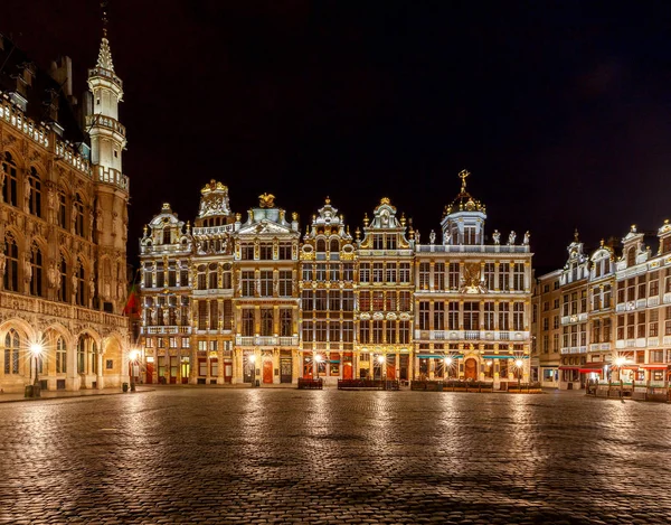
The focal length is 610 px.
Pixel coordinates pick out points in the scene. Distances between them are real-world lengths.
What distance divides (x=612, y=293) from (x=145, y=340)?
45524 mm

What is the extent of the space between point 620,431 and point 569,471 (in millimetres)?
8842

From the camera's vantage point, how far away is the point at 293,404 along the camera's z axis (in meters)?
30.1

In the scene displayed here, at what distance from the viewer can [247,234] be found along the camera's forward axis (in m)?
60.4

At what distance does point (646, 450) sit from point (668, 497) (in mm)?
5804

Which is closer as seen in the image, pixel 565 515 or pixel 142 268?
pixel 565 515

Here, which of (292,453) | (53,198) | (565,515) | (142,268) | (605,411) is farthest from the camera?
(142,268)

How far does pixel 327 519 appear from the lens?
8602mm

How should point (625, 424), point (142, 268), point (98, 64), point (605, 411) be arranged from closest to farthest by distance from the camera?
1. point (625, 424)
2. point (605, 411)
3. point (98, 64)
4. point (142, 268)

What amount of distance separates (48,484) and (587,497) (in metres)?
9.37

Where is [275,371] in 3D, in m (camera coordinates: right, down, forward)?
(-5.82, 10.55, 59.22)

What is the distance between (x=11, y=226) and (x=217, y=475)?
110 feet

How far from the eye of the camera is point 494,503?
9.61 metres

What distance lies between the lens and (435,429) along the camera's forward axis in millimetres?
19500

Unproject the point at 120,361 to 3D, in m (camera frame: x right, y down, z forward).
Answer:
(-17.99, 8.22, 50.88)

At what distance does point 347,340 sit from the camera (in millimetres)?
59719

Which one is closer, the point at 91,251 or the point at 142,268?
the point at 91,251

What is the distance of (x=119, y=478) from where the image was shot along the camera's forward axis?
11383mm

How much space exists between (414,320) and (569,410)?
30.6 meters

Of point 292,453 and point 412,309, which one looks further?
point 412,309

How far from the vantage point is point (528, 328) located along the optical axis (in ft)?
194

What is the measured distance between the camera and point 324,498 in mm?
9859

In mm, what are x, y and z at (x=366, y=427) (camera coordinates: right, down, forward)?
(1013, 5414, 20047)
